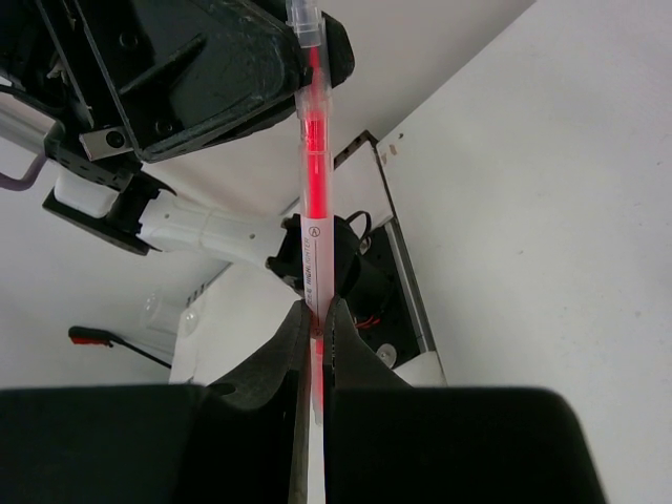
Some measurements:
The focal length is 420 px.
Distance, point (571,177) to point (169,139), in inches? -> 14.7 inches.
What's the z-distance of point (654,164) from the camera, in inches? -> 13.2 inches.
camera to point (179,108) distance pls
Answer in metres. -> 0.144 metres.
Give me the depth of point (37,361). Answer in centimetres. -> 109.5 centimetres.
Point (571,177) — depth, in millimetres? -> 387 millimetres.
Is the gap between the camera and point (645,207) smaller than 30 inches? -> Yes.
